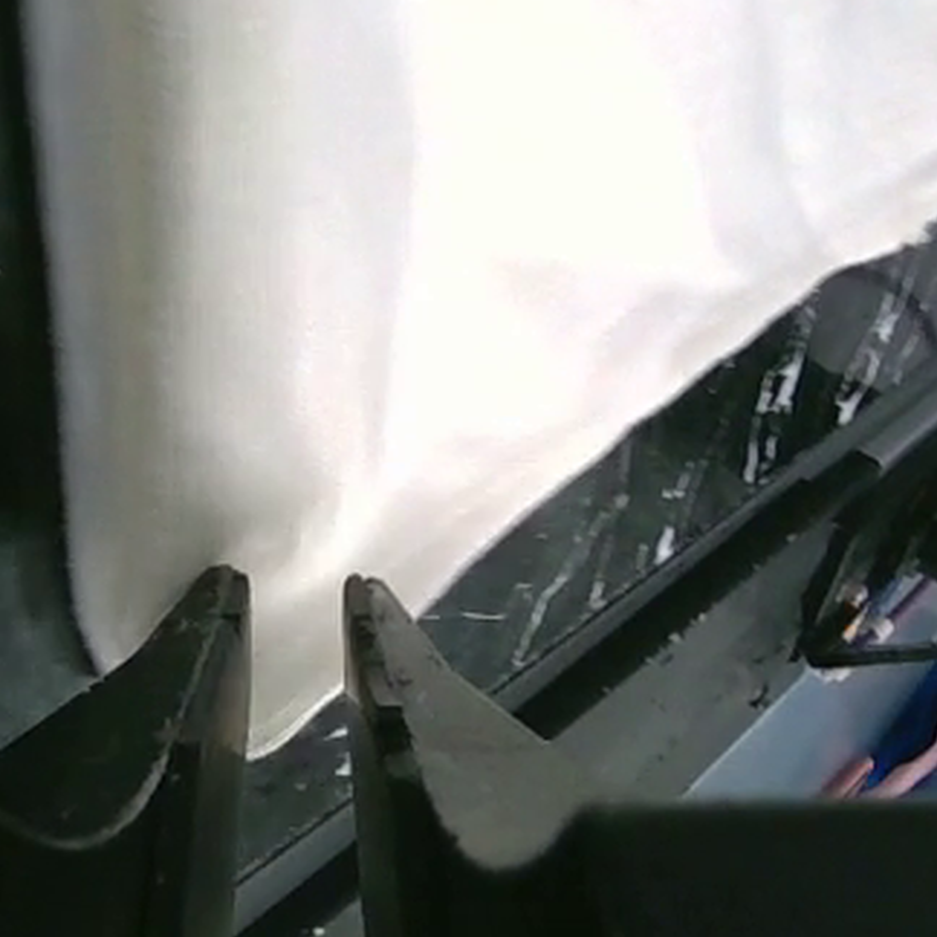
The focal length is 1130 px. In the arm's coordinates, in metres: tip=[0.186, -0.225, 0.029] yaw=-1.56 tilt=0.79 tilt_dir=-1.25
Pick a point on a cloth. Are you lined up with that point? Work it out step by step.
Cloth: at (475, 76)
Going straight down, the gripper lands at: (238, 548)
Offset right in the picture ≈ 0.047 m
Offset up in the picture ≈ 0.055 m
Picture right, in the arm's axes = (cos(yaw), sin(yaw)) = (cos(-1.56), sin(-1.56)) = (0.011, -1.000)
Picture up, in the arm's axes = (-sin(yaw), cos(yaw)) = (1.000, 0.011)
Move = offset right × picture right + offset up × picture up = 0.047 × (0.011, -1.000) + 0.055 × (1.000, 0.011) = (0.056, -0.046) m
New position = tip + move = (0.186, -0.225) + (0.056, -0.046) = (0.242, -0.271) m
Distance to move = √(0.056² + (-0.046)²) = 0.072 m
Lined up (within 0.02 m)? 0.072 ≥ 0.02, so no
